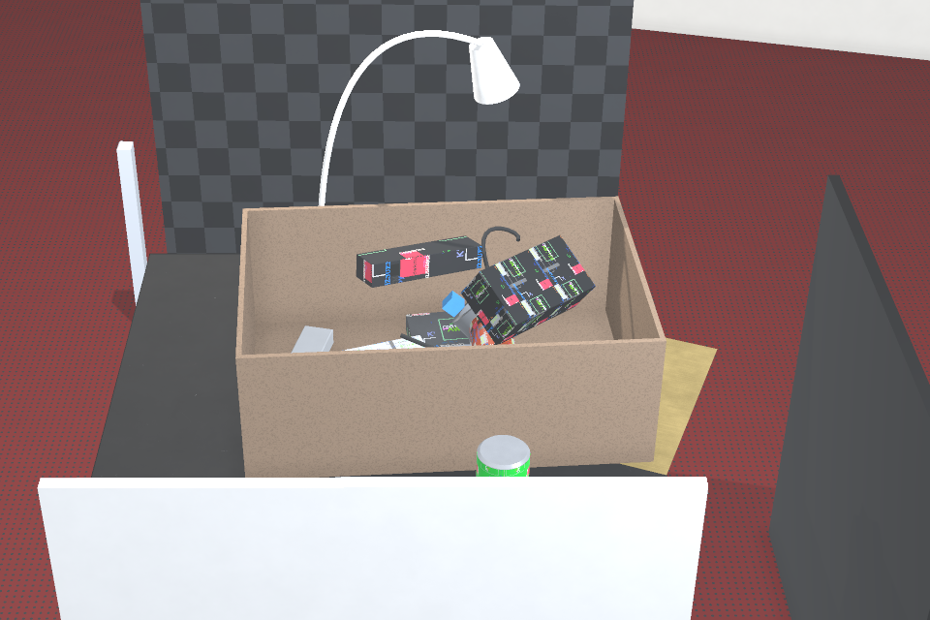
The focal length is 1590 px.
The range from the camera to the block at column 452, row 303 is 2.54 m.
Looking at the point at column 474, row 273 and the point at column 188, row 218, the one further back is the point at column 188, row 218.
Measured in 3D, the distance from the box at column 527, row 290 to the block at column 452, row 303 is 0.23 m.
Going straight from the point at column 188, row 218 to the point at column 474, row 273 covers 0.69 m.
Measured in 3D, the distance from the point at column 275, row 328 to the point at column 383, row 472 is 0.41 m.
